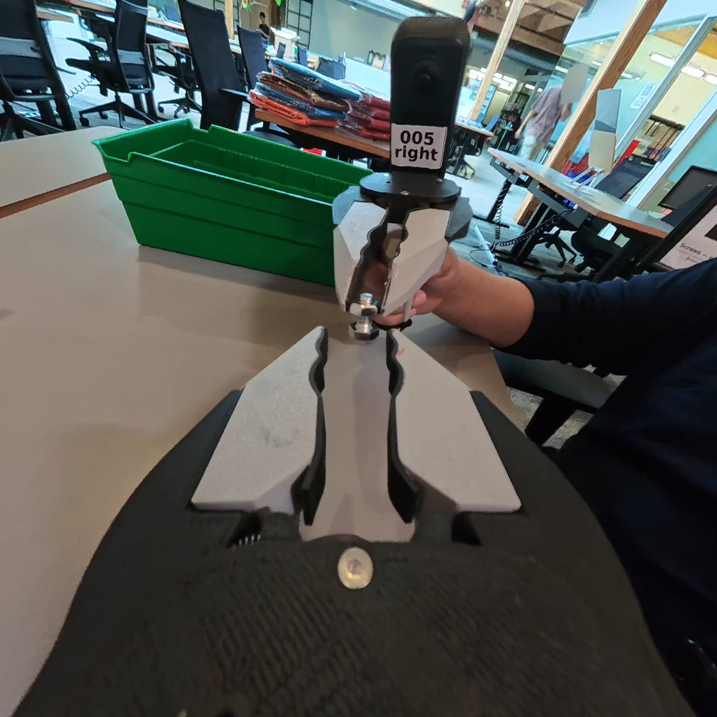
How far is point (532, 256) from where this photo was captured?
123.68 inches

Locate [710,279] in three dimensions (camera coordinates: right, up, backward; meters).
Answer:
(0.352, 0.079, -0.300)

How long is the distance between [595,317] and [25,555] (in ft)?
1.666

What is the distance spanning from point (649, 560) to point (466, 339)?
25.5 cm

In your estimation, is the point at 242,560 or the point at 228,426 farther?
the point at 228,426

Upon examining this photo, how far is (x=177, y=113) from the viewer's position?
150.34 inches

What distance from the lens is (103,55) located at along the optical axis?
2760 mm

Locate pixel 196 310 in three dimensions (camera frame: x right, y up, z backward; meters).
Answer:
(-0.162, 0.048, -0.302)

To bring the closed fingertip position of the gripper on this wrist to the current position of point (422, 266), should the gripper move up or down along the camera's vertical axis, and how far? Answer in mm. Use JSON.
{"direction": "up", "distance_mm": 34}

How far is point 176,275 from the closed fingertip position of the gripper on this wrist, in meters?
0.281

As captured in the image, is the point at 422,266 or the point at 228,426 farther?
the point at 422,266

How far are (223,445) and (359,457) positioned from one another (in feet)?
0.546

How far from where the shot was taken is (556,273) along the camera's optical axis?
2981mm

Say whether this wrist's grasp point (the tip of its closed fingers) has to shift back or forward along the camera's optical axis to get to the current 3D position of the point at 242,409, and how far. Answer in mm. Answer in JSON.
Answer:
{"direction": "back", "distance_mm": 66}

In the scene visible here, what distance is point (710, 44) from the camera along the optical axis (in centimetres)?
348.1

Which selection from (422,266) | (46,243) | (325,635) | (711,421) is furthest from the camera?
(46,243)

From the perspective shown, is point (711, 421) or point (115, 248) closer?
point (711, 421)

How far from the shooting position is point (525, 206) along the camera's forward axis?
3811mm

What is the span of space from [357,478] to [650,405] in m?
0.314

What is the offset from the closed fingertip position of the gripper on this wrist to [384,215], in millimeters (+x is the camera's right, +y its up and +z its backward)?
(17, 77, -41)

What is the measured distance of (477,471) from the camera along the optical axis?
70 millimetres

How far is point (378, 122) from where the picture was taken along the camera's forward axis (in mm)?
1553

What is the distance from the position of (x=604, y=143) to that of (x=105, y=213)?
2.862 m

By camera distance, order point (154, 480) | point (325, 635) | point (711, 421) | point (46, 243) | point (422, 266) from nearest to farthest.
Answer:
point (325, 635) → point (154, 480) → point (422, 266) → point (711, 421) → point (46, 243)

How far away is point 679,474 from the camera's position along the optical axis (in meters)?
0.259

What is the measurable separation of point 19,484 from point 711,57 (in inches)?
254.93

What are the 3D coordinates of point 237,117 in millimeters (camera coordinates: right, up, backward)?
(-739, 1472, -1840)
